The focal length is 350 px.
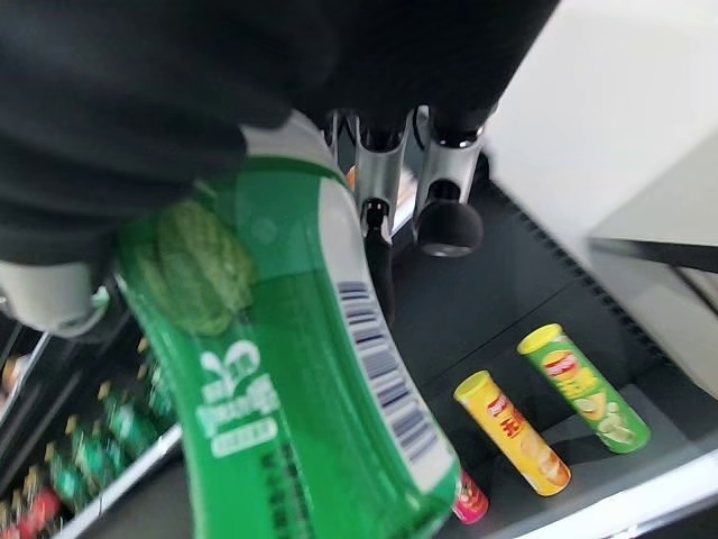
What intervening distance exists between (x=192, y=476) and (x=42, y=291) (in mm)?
49

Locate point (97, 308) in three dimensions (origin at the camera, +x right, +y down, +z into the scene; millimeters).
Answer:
(-57, 5, 83)

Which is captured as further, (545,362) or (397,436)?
(545,362)

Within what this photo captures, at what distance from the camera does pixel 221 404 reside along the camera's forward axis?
6.4 cm

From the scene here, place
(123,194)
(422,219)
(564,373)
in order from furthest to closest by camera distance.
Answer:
(564,373) > (422,219) > (123,194)

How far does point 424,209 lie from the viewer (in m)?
0.139

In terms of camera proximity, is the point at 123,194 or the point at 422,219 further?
the point at 422,219

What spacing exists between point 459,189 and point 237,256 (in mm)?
100

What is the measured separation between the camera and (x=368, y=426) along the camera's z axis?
0.210 feet

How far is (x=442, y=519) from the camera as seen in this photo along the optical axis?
0.070 metres

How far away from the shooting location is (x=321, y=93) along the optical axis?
0.066 meters

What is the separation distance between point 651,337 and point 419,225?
717 millimetres

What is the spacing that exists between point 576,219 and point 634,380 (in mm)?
303

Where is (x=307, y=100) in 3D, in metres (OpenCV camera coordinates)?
(-0.006, -0.035, 0.067)

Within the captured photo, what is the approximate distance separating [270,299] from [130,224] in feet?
0.101

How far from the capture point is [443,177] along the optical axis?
0.430 ft

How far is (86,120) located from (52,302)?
0.047 metres

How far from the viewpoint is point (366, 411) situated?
0.065 m

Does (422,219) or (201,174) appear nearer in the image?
(201,174)

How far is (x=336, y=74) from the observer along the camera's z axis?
62mm

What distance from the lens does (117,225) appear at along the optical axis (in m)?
0.064

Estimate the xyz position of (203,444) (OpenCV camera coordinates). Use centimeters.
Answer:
(-2.5, 2.9, 6.5)

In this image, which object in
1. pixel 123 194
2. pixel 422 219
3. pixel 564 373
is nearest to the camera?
pixel 123 194
